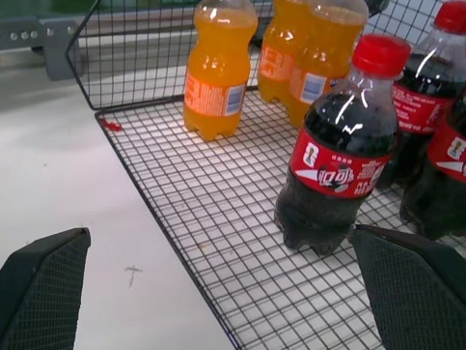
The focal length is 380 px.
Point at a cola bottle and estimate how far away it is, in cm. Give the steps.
Position in the image: (346, 136)
Edges: (309, 245), (383, 36)
Size in the image = √((383 − 309)² + (245 − 36)²) = 222 px
Actual size ≈ 14.5 cm
Distance from the camera = focal length × actual size ÷ size in the image = 380 × 14.5 ÷ 222 = 24.8 cm
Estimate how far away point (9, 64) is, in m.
0.491
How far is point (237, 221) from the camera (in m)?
0.318
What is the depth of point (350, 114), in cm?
23.3
